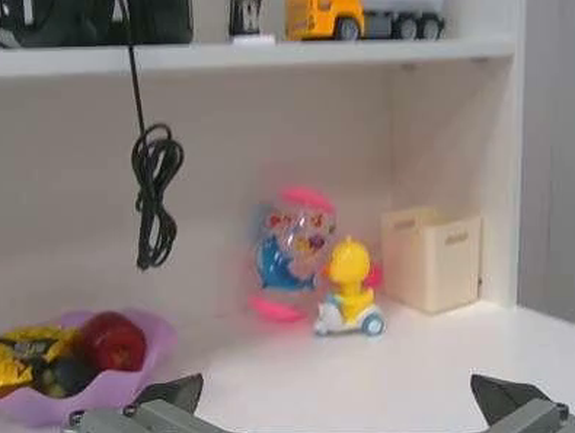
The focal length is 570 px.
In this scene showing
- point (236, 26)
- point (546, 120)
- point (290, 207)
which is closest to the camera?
point (236, 26)

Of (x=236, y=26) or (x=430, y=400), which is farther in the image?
(x=236, y=26)

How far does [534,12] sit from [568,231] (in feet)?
1.369

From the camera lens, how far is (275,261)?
72.8 cm

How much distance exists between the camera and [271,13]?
2.551 feet

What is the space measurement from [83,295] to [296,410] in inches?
12.66

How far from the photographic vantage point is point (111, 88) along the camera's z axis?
0.690 meters

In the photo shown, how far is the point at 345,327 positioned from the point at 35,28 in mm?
460

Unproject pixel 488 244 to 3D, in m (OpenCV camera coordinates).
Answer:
(0.273, 0.038, 0.763)

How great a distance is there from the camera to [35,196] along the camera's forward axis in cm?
66.8

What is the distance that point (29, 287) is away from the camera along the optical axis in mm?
679

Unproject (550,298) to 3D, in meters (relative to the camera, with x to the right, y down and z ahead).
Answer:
(0.553, 0.171, 1.161)

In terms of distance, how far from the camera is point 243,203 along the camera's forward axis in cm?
79.9

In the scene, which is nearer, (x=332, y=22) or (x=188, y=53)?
(x=188, y=53)

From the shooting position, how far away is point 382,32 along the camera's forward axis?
66.5 centimetres

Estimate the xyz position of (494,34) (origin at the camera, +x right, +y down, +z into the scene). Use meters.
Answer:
(0.252, -0.222, 0.698)

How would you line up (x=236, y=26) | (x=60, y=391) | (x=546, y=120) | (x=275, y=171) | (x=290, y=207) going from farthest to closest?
(x=546, y=120)
(x=275, y=171)
(x=290, y=207)
(x=236, y=26)
(x=60, y=391)

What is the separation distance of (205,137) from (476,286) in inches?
16.57

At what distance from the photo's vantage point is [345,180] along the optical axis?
876mm

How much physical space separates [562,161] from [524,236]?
0.537ft

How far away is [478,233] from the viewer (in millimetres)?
761

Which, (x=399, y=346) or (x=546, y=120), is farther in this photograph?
(x=546, y=120)

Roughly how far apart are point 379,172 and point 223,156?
0.267m
